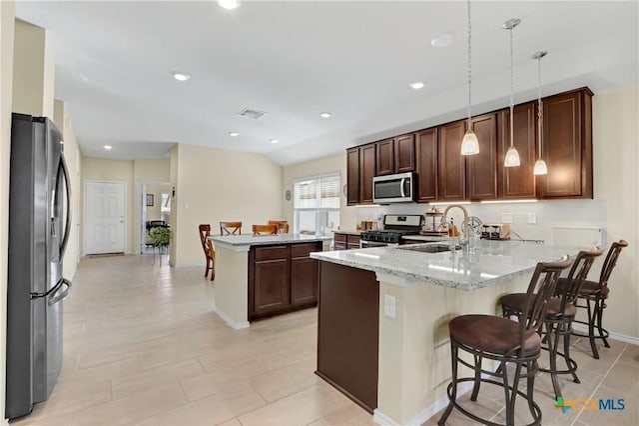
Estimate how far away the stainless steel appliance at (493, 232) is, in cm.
376.5
